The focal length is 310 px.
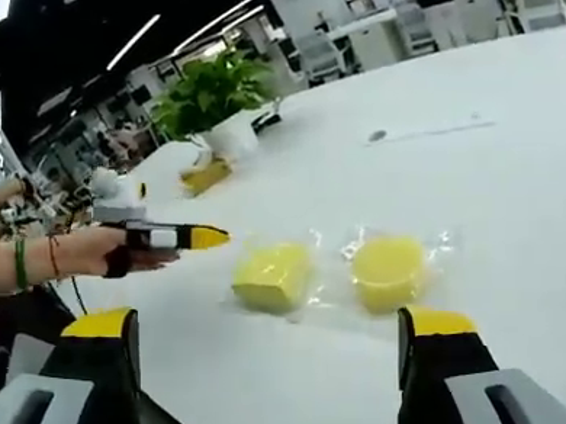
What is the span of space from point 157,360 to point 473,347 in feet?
1.372

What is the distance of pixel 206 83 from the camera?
2.479ft

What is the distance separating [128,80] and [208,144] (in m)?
5.097

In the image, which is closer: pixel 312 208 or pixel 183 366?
pixel 183 366

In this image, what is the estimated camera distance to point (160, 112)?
82.1 centimetres

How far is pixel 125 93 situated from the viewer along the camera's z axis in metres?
4.747

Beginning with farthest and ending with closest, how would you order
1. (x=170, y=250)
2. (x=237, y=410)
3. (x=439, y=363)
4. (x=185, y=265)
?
(x=185, y=265) → (x=170, y=250) → (x=237, y=410) → (x=439, y=363)

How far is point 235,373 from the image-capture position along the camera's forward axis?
0.312 metres

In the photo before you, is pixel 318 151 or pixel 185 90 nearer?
pixel 318 151

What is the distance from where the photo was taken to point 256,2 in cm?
476.1

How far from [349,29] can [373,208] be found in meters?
3.095

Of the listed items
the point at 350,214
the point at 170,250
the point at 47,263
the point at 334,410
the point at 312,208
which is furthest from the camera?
the point at 312,208

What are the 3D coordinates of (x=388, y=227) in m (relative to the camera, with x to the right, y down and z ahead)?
(0.139, 0.022, 0.391)

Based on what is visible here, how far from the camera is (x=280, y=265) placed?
14.63 inches

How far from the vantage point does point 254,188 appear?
2.269 feet

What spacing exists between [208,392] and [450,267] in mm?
299

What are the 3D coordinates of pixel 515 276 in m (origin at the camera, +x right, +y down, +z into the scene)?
(0.229, 0.071, 0.233)

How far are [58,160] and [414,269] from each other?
19.382 feet

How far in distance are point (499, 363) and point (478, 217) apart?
0.188 meters

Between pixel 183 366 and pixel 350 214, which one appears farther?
pixel 350 214

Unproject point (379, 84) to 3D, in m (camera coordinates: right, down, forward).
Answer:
(0.311, -0.394, 0.878)

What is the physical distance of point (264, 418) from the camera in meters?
0.251

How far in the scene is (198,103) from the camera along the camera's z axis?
0.770 m
